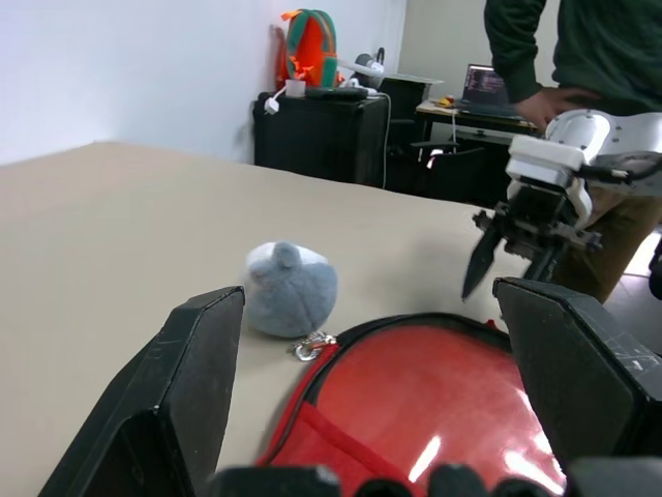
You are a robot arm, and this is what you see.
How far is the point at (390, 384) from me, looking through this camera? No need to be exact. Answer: The point at (390, 384) sits about 0.25 metres away.
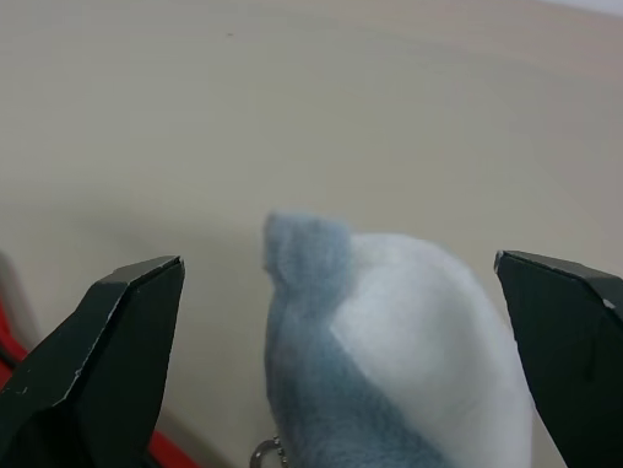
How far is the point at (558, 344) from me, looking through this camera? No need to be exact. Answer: The point at (558, 344) sits about 0.08 metres away.
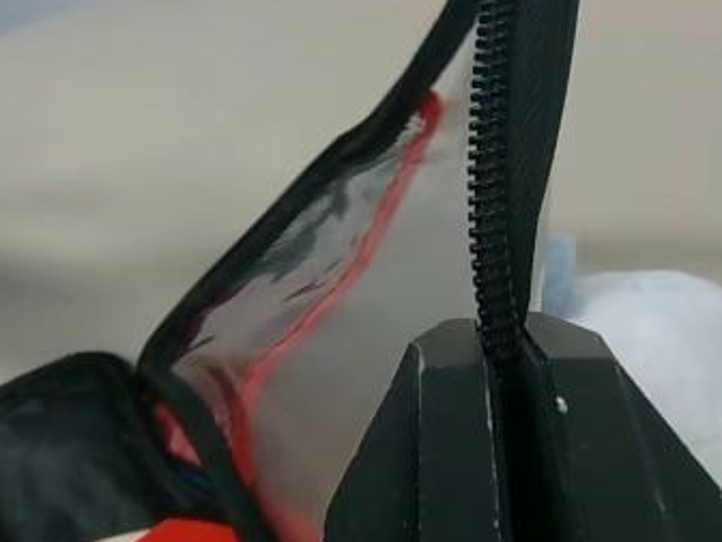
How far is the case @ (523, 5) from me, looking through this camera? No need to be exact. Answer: The case @ (523, 5) sits about 0.09 metres away.
